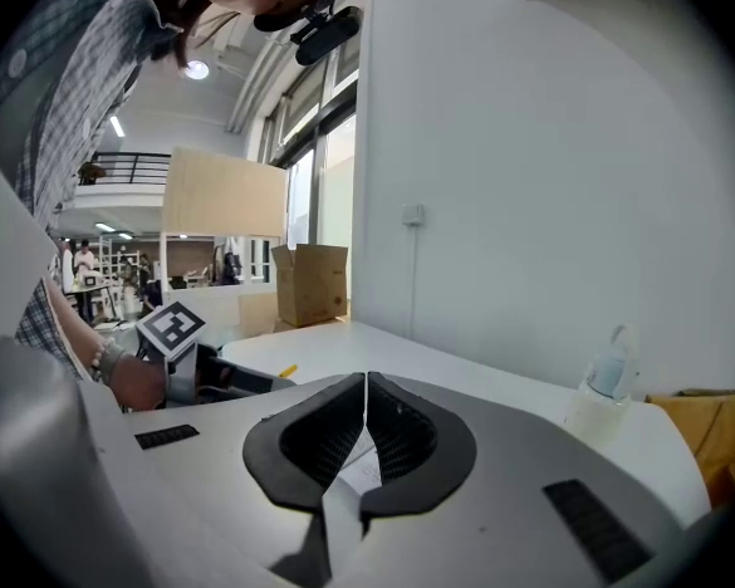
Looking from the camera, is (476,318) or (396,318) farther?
(396,318)

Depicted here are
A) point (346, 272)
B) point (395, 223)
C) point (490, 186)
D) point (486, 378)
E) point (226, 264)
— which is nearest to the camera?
point (486, 378)

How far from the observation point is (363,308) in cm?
98.4

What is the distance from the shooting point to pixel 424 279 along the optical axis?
2.433ft

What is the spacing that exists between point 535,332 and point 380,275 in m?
0.65

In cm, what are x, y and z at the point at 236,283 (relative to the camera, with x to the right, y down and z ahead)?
(-229.9, -15.9, 294.2)

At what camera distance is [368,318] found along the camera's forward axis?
968mm

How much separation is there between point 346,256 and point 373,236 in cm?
27.6

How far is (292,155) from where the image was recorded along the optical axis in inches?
79.08

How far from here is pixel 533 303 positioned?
0.48 metres

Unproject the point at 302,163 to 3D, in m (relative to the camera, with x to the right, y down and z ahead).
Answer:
(-0.803, -1.594, 1.960)

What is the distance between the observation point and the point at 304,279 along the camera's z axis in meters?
0.94

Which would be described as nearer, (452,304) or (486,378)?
(486,378)

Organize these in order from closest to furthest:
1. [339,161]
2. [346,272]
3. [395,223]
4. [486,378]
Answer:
[486,378], [395,223], [346,272], [339,161]

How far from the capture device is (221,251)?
116.50 inches

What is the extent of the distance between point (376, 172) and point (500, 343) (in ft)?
2.98

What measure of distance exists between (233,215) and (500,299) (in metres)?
1.75

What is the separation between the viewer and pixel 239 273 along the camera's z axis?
296.1cm

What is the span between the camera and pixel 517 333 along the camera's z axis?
1.702 ft

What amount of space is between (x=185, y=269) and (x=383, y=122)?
710.1cm

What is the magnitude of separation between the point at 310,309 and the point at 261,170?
1.33 m

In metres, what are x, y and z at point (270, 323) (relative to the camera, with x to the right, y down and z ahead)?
(-0.878, 0.279, 1.615)

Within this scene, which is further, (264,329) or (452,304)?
(264,329)
